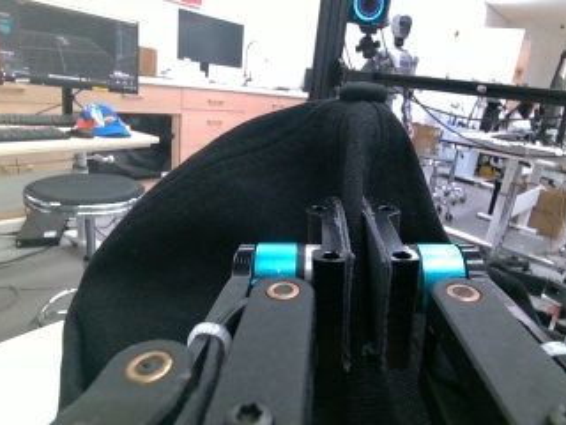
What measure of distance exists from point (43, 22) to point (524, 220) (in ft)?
10.727

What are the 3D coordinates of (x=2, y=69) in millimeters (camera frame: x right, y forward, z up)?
(-1098, 1587, 561)

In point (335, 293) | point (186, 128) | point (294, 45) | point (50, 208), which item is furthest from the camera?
point (294, 45)

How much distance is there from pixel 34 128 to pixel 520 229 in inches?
123.61

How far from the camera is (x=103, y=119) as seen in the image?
5.423 ft

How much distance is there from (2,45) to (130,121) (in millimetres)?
1220

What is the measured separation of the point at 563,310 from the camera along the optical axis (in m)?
0.371

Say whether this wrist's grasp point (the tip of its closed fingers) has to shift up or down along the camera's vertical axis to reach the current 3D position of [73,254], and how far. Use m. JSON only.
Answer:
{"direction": "down", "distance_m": 0.210}

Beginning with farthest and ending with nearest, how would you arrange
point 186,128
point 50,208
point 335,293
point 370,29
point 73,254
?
1. point 186,128
2. point 73,254
3. point 370,29
4. point 50,208
5. point 335,293

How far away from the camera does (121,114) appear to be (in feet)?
8.855

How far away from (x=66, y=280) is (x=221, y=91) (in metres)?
1.899

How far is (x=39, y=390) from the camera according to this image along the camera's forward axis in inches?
14.64

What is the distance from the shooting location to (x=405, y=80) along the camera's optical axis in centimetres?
121.2

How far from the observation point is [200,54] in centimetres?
334.3

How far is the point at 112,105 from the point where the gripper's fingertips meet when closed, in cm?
284.2

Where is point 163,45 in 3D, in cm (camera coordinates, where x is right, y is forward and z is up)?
(-93.1, 308.3, 131.4)

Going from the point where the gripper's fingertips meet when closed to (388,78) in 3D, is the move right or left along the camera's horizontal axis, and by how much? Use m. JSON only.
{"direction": "right", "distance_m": 0.338}

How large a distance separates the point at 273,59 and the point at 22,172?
2699 mm

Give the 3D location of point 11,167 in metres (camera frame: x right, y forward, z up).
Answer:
(-1.250, 1.863, 0.209)

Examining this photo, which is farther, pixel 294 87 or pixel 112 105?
pixel 294 87

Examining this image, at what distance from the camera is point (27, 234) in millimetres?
2133

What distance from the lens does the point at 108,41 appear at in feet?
5.839

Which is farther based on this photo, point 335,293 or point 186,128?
point 186,128

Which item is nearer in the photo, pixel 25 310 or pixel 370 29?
pixel 370 29

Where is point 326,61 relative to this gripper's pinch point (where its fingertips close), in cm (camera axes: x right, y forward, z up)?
(15.5, 139.1, 60.4)

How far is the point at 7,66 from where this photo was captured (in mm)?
1590

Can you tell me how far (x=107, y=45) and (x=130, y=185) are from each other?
2.864ft
